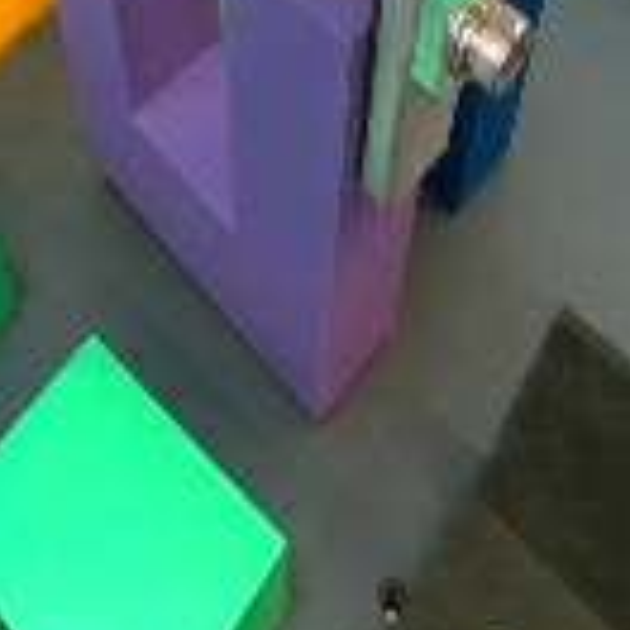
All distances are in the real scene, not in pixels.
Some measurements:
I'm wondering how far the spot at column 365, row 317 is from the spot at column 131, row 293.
69 mm.
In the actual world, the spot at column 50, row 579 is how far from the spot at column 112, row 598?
13 mm.
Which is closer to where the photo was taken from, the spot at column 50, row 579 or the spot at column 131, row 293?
The spot at column 50, row 579.
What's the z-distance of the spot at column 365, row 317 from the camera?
200 mm.
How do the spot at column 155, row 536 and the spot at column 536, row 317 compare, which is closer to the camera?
The spot at column 155, row 536.
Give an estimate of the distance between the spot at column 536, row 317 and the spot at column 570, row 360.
46 mm.
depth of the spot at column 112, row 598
150 mm.
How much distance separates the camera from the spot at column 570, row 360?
170 mm.
